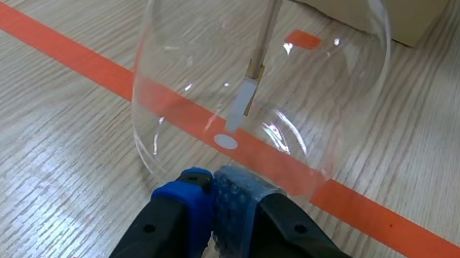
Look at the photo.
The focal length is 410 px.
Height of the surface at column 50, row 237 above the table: 0 millimetres
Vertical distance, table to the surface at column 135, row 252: 73 millimetres
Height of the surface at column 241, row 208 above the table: 61 millimetres
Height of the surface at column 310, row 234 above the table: 73 millimetres
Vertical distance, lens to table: 148 millimetres
